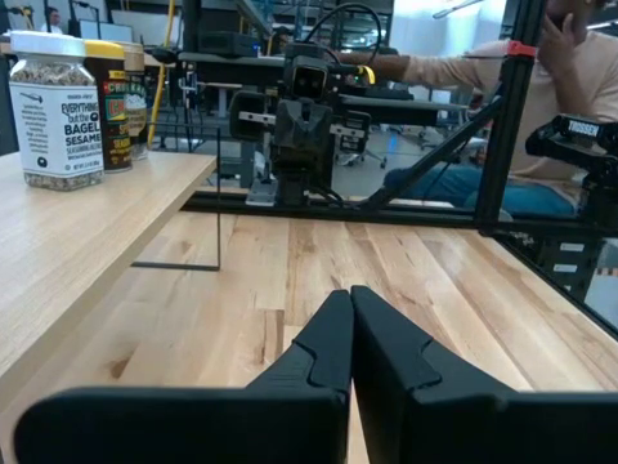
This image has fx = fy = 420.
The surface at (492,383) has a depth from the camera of 0.060 meters.
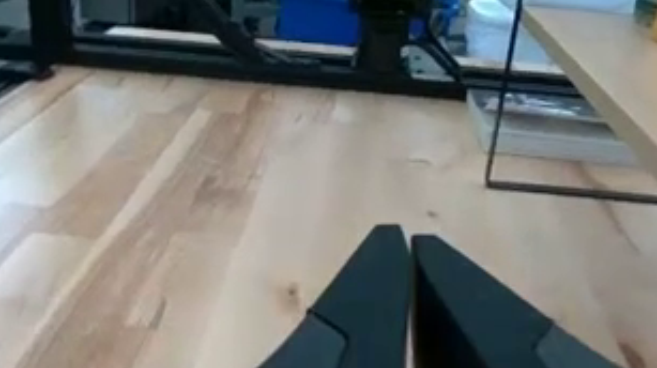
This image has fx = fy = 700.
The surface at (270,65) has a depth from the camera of 0.756 meters.
